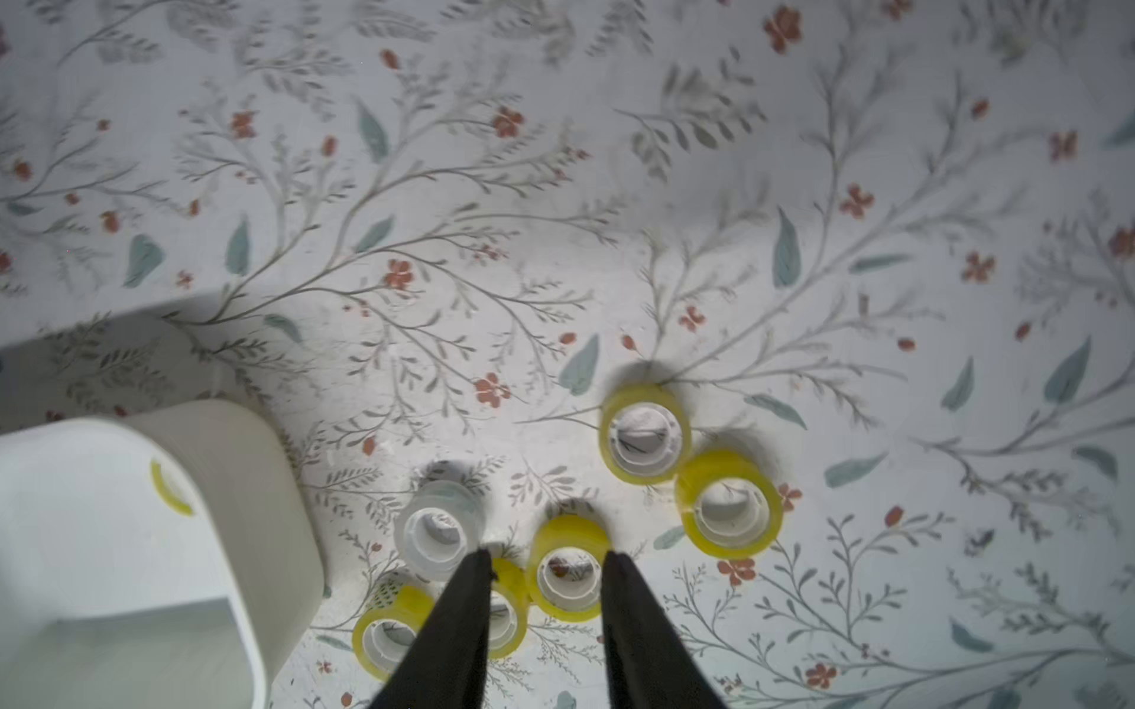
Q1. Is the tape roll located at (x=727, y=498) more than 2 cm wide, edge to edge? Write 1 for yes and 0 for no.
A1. 1

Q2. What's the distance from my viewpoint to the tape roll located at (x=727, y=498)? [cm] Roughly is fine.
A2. Approx. 22 cm.

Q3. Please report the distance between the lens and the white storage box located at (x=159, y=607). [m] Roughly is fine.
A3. Approx. 0.26 m.

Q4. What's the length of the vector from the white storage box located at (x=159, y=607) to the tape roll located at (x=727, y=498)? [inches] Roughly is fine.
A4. Approx. 15 in.

